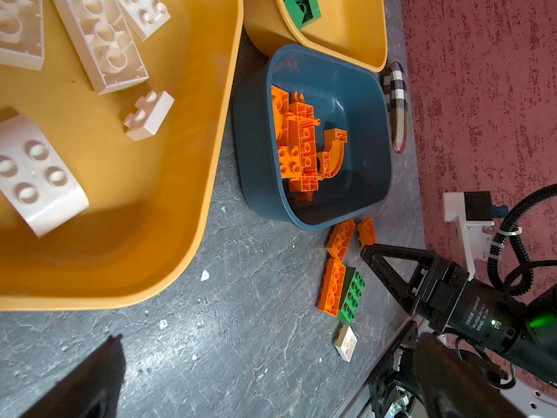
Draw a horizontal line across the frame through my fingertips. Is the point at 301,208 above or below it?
above

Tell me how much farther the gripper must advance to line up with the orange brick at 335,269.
9.7 inches

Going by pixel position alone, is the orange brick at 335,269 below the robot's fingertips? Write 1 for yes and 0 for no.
0

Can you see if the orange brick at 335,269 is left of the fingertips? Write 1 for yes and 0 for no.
0

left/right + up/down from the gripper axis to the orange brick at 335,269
right 3.6 inches; down 7.6 inches

